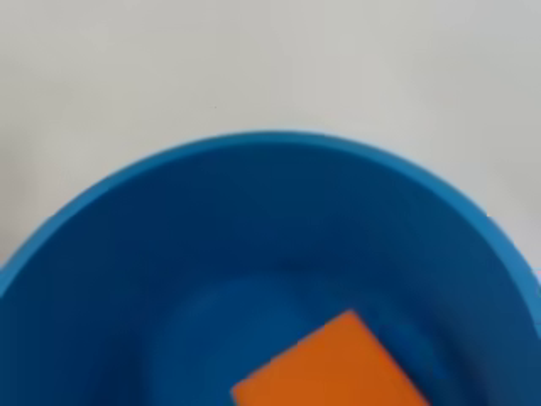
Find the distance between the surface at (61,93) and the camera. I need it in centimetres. roughly 39.5 centimetres
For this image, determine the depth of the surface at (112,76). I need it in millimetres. roughly 404 millimetres
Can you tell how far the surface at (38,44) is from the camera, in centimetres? roughly 44.6 centimetres
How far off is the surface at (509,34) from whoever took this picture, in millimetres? roughly 386 millimetres
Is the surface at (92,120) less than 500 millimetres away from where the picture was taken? yes
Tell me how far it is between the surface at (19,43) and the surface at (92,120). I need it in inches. roughly 5.8 inches
